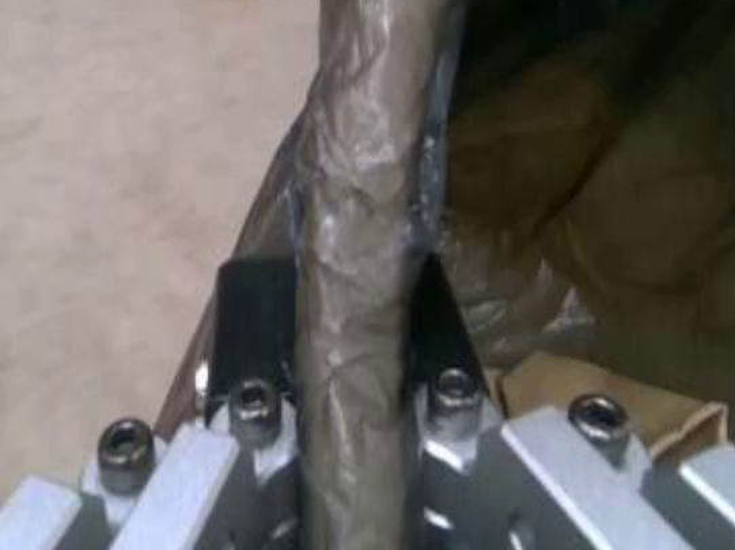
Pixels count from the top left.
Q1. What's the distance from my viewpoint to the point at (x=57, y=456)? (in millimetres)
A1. 443 millimetres

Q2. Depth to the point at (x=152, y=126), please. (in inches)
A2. 23.5 inches

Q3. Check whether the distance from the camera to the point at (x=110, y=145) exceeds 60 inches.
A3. no

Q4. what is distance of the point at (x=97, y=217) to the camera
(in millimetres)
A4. 536 millimetres

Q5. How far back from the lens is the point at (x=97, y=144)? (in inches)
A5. 22.6 inches

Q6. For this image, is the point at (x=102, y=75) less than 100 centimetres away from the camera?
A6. yes

